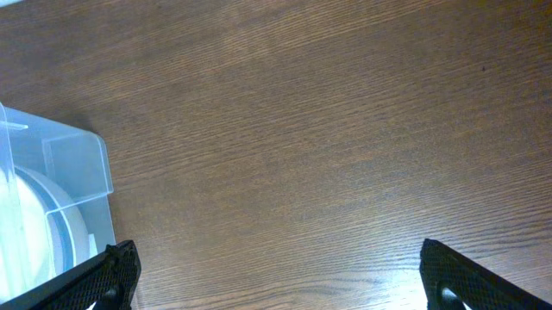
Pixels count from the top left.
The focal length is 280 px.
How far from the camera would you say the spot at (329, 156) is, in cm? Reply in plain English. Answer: In this image, the depth of the spot at (329, 156) is roughly 30.6 cm.
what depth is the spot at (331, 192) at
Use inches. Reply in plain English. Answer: From the lens, the spot at (331, 192) is about 12.0 in away.
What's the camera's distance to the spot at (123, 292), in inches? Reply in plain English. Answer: The depth of the spot at (123, 292) is 3.5 in.
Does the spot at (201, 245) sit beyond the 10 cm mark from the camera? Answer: Yes.
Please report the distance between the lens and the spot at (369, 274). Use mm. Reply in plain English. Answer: The spot at (369, 274) sits 299 mm from the camera.
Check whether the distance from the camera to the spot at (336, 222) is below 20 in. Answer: Yes.
